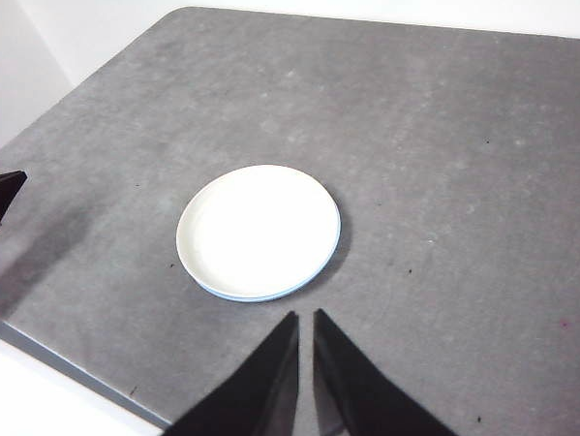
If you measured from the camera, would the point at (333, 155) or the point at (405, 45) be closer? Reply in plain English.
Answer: The point at (333, 155), by the look of it.
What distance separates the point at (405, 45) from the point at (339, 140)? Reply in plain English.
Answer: They're about 26.7 cm apart.
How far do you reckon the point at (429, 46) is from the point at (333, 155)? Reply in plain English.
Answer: Close to 30.6 cm.
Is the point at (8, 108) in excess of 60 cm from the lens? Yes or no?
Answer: yes
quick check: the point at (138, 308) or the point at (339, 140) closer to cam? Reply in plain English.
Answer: Looks like the point at (138, 308).
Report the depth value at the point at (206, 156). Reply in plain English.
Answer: I'd say 69.4 cm.
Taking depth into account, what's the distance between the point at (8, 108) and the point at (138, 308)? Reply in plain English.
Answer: It comes to 115.2 cm.
